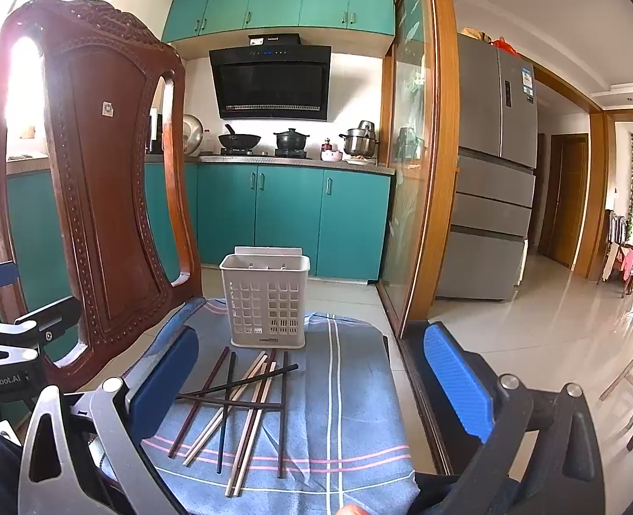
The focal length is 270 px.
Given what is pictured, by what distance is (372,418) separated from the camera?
0.988 feet

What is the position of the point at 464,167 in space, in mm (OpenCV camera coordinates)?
(895, -534, 1396)

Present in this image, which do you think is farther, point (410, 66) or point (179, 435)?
point (410, 66)

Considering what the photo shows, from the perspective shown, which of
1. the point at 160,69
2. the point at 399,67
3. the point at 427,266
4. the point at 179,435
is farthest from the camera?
the point at 399,67

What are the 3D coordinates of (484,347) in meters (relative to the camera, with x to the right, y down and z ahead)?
(0.878, 0.477, 1.159)

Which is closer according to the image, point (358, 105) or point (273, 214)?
point (273, 214)

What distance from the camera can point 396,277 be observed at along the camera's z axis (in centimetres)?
141.2

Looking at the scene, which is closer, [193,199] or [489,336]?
[489,336]

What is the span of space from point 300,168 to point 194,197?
72.7 centimetres

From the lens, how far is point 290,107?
1.861 meters

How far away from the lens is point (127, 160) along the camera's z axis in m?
0.318

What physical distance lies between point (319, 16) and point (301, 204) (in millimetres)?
1389

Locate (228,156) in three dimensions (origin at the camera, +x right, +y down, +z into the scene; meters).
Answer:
(-0.570, -0.649, 1.594)

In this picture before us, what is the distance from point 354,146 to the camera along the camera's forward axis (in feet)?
6.146

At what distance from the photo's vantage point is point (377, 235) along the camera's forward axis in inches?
67.58

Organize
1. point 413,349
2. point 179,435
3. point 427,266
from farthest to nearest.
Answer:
point 427,266 > point 413,349 > point 179,435

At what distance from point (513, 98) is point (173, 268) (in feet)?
8.058

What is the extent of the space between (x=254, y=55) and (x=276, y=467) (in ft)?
7.005

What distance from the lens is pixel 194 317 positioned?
0.487m

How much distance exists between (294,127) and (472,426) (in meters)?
2.214

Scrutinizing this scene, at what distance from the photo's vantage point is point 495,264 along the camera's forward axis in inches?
60.86

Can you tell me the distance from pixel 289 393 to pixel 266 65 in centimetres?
202.1

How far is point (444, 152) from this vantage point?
1122mm
